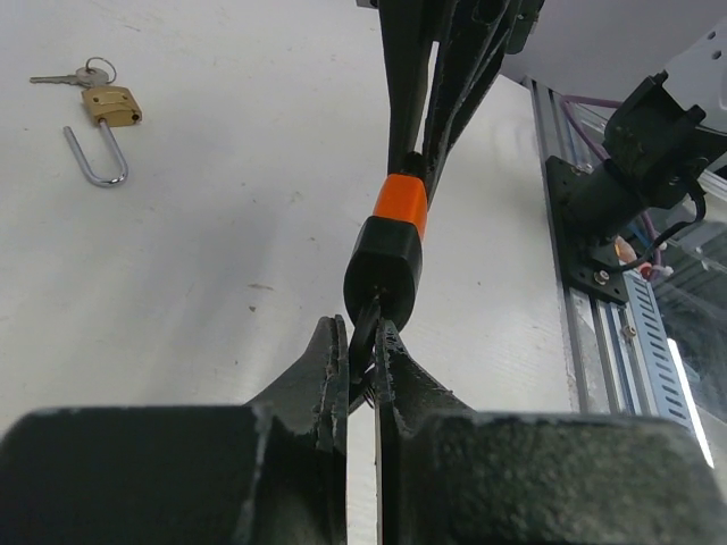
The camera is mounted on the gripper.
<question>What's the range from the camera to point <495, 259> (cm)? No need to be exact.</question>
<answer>38 centimeters.</answer>
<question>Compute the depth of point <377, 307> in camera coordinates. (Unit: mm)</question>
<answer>135 millimeters.</answer>
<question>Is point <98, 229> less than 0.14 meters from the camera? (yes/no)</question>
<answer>No.</answer>
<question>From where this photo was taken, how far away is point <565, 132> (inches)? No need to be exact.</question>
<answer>24 inches.</answer>
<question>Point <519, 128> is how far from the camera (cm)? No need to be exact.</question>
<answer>54 centimeters.</answer>
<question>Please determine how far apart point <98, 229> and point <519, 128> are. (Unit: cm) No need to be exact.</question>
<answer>47 centimeters.</answer>
